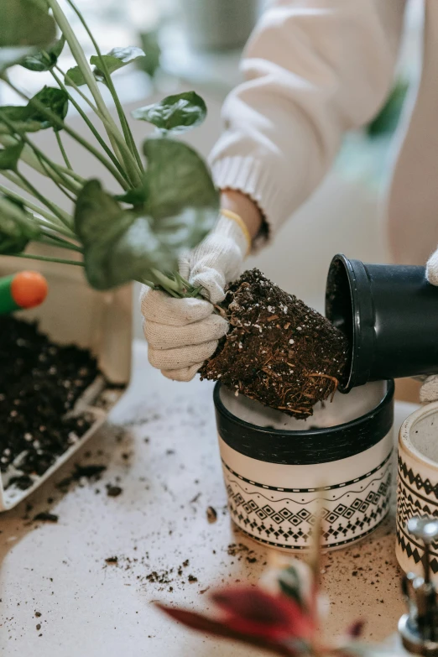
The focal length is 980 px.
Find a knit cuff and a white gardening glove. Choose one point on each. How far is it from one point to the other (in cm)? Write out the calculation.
Knit cuff: at (253, 189), depth ≈ 92.3 cm
White gardening glove: at (195, 316), depth ≈ 70.6 cm
Difference across the image ≈ 13.3 cm
Depth difference = 92.3 - 70.6 = 21.7 cm
Total distance = √(difference across the image² + depth difference²) = √(13.3² + 21.7²) = 25.5 cm
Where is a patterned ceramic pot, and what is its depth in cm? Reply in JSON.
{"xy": [308, 466], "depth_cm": 70.1}
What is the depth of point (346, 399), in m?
0.785
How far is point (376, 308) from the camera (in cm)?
69.7
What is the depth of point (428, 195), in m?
0.938
